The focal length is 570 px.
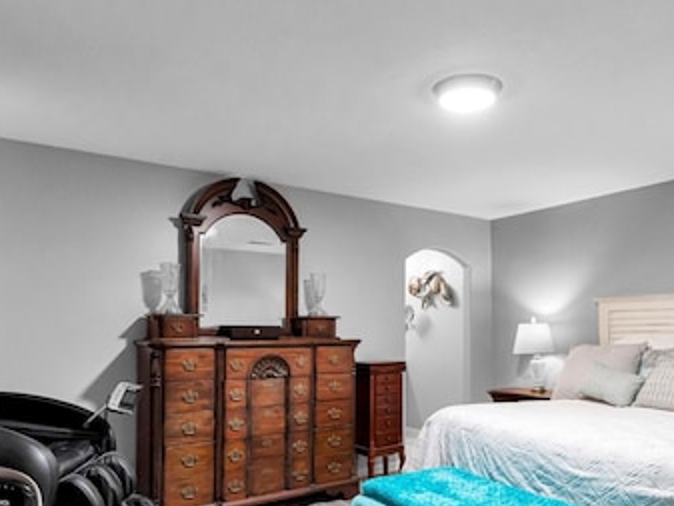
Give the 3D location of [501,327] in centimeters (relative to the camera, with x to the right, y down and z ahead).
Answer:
(164, 75, 556)

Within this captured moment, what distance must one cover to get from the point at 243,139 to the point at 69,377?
183cm

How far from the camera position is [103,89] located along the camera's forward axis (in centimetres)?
286

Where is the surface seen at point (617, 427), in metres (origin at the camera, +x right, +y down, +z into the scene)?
(1.38, 0.86, 2.67)

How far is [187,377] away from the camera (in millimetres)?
3495

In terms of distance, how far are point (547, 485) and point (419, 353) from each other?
3875 millimetres

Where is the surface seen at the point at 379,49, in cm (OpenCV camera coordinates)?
(18, -80, 238)

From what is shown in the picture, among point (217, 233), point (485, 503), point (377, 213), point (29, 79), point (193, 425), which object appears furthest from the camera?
point (377, 213)

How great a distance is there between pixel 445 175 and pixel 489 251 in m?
1.82

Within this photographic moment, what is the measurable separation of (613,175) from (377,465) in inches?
117

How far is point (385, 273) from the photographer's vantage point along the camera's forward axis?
16.5 feet

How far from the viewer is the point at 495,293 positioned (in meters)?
5.69

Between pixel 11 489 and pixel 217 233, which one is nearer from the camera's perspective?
pixel 11 489

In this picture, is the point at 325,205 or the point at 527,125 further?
the point at 325,205

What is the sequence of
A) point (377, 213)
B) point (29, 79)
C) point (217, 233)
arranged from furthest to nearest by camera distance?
1. point (377, 213)
2. point (217, 233)
3. point (29, 79)

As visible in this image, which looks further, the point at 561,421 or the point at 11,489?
the point at 561,421

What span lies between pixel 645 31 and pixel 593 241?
2899mm

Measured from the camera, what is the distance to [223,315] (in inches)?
162

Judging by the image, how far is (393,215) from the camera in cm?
515

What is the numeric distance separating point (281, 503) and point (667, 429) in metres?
2.52

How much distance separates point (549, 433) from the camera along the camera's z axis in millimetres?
2609

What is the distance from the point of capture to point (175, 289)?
3858 millimetres

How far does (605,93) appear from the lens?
2723 mm
